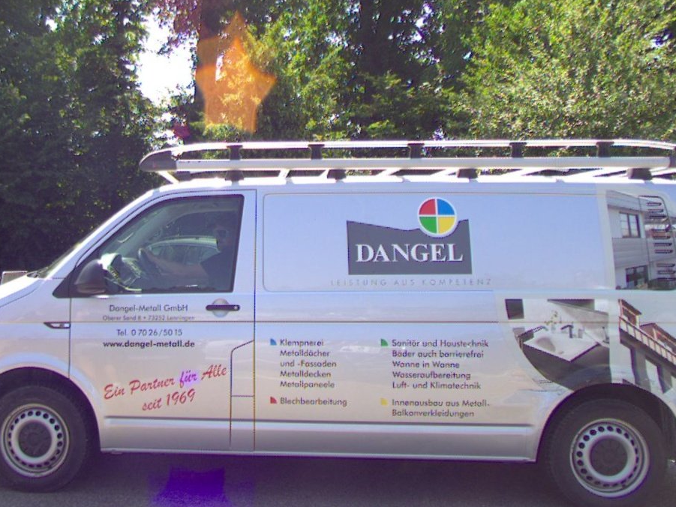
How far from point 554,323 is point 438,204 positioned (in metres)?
0.92

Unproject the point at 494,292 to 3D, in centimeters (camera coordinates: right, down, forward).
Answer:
(88, 22, 463)

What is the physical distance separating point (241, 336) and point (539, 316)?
1.73m

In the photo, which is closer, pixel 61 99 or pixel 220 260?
pixel 220 260

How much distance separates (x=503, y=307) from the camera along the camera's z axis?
4.63 meters

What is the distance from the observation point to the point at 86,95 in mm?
25092

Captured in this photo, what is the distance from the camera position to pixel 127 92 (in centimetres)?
2562

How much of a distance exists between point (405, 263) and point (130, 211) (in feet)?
5.54

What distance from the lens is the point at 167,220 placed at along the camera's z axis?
5.94 metres

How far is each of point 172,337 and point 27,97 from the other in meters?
27.6

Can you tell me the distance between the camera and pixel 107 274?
4026 mm

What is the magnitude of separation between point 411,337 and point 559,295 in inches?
34.5

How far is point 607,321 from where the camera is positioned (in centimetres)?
471

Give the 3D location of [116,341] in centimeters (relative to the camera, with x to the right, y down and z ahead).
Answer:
(-131, 51, 428)

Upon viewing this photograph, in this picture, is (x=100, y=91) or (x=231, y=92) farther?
(x=100, y=91)

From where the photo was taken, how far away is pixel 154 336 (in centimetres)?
436

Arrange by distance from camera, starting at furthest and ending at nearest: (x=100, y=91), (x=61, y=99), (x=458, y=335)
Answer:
1. (x=61, y=99)
2. (x=100, y=91)
3. (x=458, y=335)

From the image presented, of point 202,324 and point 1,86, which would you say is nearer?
point 202,324

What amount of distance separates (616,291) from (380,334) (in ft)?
4.50

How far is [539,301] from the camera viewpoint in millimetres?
4674

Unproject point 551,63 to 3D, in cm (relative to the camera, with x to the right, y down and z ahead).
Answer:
(488, -432, 1896)

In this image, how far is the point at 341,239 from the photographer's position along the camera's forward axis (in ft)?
15.0

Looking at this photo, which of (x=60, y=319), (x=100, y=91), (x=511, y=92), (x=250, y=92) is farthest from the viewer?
(x=100, y=91)
